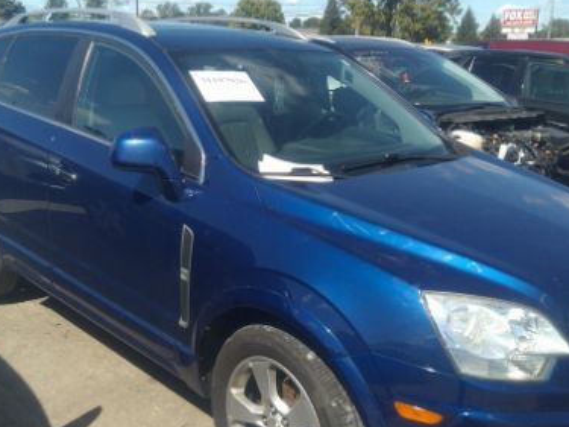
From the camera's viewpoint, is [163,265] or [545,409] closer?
[545,409]

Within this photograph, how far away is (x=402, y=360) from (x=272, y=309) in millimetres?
530

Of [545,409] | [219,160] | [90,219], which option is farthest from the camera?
[90,219]

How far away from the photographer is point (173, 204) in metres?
3.06

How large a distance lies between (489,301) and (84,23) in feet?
9.23

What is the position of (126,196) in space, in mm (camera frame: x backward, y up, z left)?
(-3291, 76, 718)

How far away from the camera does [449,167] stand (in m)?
3.41

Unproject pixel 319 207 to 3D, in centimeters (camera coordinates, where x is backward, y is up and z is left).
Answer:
(-267, 2, -13)

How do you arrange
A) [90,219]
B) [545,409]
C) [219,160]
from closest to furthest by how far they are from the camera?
[545,409] < [219,160] < [90,219]

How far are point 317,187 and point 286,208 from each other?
0.22 m

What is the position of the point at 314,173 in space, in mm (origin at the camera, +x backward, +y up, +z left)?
(-2992, 163, -124)

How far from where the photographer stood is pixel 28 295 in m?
5.02

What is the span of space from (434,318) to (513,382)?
302 mm

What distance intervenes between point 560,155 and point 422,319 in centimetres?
489

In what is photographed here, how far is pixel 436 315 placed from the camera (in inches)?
90.7

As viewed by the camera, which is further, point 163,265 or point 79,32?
point 79,32

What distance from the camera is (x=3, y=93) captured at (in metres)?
4.46

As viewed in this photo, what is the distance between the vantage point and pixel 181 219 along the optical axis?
119 inches

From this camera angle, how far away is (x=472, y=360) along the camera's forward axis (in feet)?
7.44

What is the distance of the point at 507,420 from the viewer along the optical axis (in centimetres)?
224

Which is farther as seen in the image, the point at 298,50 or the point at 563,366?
the point at 298,50

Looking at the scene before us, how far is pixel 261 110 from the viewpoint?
3.35 m

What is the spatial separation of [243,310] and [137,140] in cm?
81
